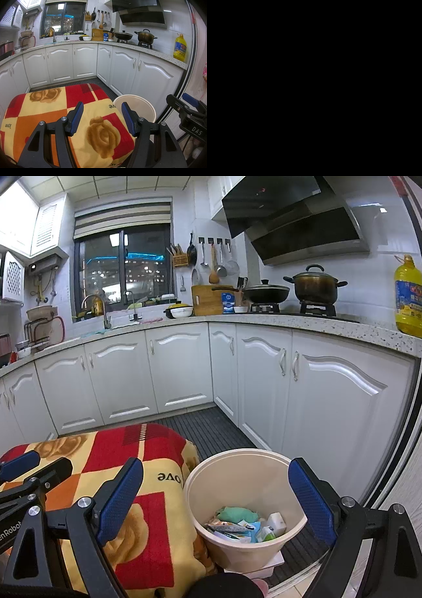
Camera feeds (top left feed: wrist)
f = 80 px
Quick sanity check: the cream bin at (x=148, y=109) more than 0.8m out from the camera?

no

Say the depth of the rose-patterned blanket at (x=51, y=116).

Somewhere near 0.231m.

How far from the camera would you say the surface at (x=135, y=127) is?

Close to 0.066m.

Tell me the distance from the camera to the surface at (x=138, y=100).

Around 0.491m.

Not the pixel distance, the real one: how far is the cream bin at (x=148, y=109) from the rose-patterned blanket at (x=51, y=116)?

Roughly 0.519m.

